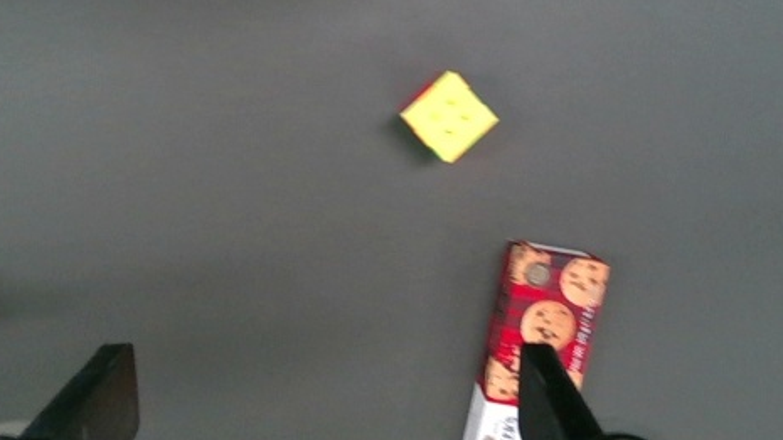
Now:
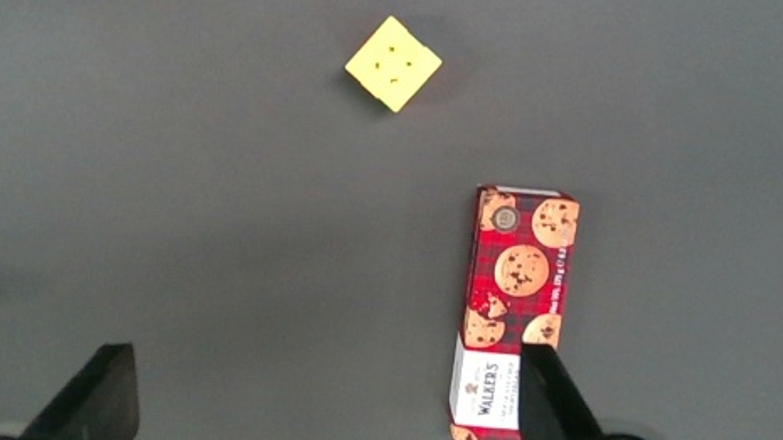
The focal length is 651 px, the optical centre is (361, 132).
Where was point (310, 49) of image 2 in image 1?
[364, 94]
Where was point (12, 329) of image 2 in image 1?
[28, 348]
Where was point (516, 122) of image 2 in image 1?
[551, 182]
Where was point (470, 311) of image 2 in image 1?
[494, 362]
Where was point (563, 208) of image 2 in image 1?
[592, 268]
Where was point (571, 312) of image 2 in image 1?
[593, 372]
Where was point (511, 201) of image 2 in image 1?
[544, 257]
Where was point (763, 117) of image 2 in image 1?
[778, 198]
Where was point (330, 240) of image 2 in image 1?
[363, 282]
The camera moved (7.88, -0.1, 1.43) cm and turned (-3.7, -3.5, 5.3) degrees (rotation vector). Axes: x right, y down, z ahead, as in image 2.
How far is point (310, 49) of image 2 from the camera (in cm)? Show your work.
In image 1: (364, 94)
Lens distortion: small
With the camera's turn undone = (364, 94) rotated by (3.7, 3.5, -5.3) degrees = (398, 50)
Parallax in x = 398 - 310 = 88 px
Pixels from centre = 398 - 361 = 37 px
Depth = (focal length · move right - pixels from centre · move ahead) / parallax = (651 · 7.88 - 37 · 1.43) / 88 = (5129.88 - 52.91) / 88 = 5076.97 / 88 = 57.7 cm
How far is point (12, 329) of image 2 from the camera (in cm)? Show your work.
In image 1: (28, 348)
Lens distortion: small
With the camera's turn undone = (28, 348) rotated by (3.7, 3.5, -5.3) degrees = (101, 324)
Parallax in x = 101 - 12 = 89 px
Pixels from centre = 101 - 361 = -260 px
Depth = (focal length · move right - pixels from centre · move ahead) / parallax = (651 · 7.88 - (-260) · 1.43) / 89 = (5129.88 - (-371.8)) / 89 = 5501.68 / 89 = 61.8 cm
